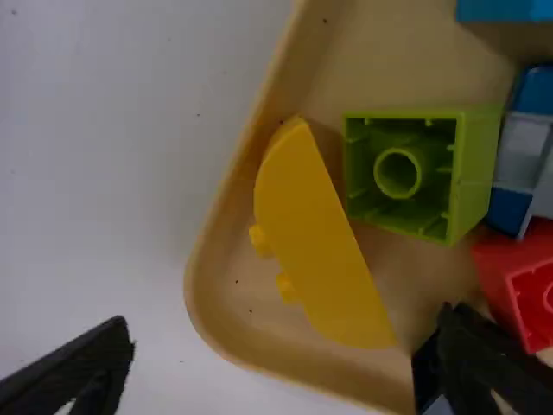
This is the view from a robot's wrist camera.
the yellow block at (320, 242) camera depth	9 cm
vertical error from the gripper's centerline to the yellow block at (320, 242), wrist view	up: 3 cm
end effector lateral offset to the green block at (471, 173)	right: 4 cm
